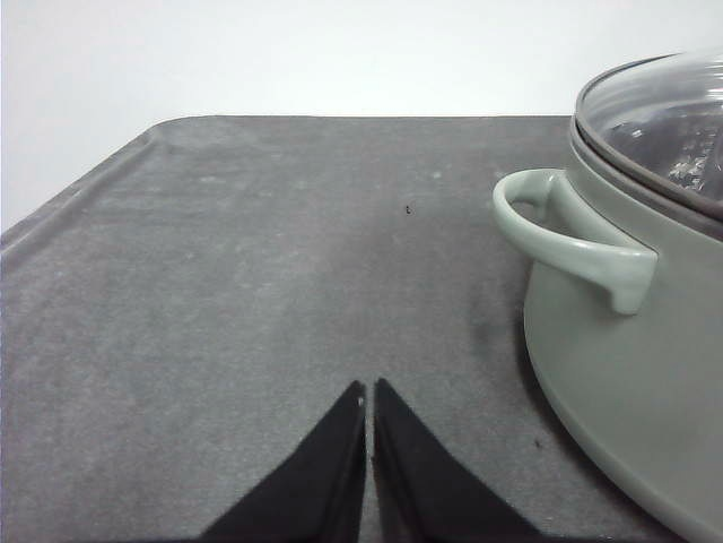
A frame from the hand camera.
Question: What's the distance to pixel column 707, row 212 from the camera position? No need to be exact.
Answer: 150 millimetres

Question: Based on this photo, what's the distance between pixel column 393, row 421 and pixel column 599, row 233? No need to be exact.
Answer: 119 millimetres

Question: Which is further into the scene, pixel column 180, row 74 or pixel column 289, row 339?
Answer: pixel column 180, row 74

